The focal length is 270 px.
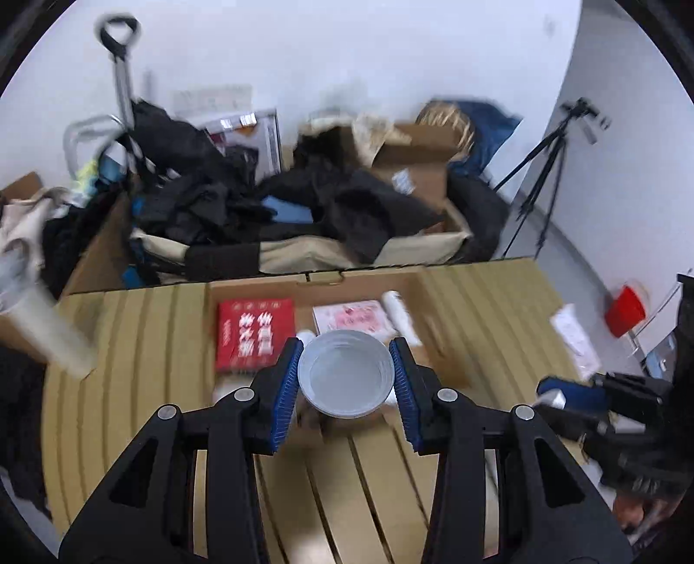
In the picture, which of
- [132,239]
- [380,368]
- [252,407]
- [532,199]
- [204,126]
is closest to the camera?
[252,407]

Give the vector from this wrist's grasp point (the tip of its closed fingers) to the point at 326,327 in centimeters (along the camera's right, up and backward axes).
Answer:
(-2.5, -3.6, -23.7)

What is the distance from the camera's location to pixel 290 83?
0.639 meters

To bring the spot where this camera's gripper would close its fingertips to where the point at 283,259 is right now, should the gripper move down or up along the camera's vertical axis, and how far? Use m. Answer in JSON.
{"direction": "up", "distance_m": 0.066}

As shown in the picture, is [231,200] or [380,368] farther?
[231,200]

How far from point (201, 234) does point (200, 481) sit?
0.446 metres

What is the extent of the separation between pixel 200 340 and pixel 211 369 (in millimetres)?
81

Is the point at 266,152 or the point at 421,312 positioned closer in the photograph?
the point at 421,312

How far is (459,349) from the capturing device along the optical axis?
40.4cm

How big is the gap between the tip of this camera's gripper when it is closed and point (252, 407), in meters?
0.065

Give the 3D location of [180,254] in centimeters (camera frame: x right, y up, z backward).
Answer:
(-32.6, 4.5, -46.0)

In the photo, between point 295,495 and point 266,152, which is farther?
point 266,152

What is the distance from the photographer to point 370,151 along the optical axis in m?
0.546

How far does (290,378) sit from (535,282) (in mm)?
689

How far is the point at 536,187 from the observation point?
88.6cm

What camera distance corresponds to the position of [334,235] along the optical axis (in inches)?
19.00

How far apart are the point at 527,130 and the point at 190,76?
1.356 m

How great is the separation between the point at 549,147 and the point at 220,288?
1236 millimetres

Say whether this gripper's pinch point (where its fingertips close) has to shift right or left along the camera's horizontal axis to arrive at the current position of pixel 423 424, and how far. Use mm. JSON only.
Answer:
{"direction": "right", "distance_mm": 23}

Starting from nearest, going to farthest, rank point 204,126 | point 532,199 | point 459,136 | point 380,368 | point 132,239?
point 380,368
point 132,239
point 204,126
point 459,136
point 532,199

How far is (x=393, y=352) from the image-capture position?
10.8cm

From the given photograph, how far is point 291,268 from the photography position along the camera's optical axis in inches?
19.59

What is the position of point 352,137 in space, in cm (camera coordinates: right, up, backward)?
(1.9, 32.3, -56.4)

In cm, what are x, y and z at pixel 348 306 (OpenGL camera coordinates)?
(0.5, -4.5, -40.2)

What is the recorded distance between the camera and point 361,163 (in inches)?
22.54

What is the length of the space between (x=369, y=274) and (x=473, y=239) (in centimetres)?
35.1

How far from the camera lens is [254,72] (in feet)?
1.923
